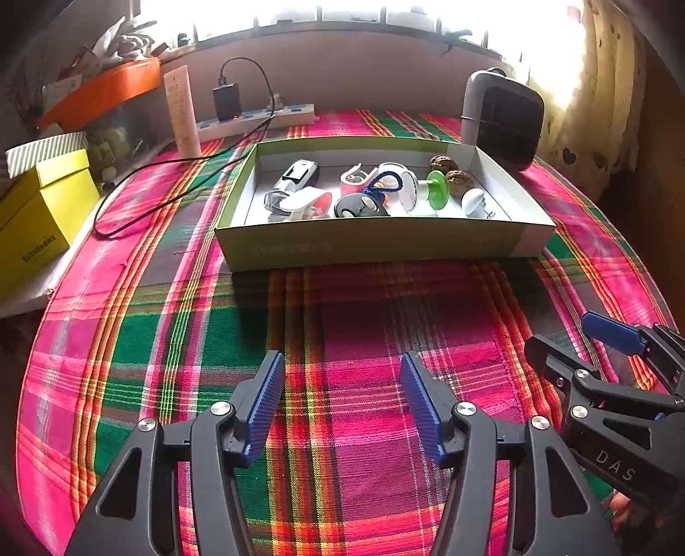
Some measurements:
From where the picture was taken, point x=382, y=448 is about 10.0 centimeters away.
Comparing point x=333, y=122 and point x=462, y=425, the smaller distance from the camera belongs to point x=462, y=425.
Relative to point x=435, y=391, point x=324, y=381 is further back by 3.6 centimeters.
The distance between the camera and point x=206, y=347 comes out to 13.0 centimeters.
The range from the camera to point x=225, y=175 is 25.6 centimeters.
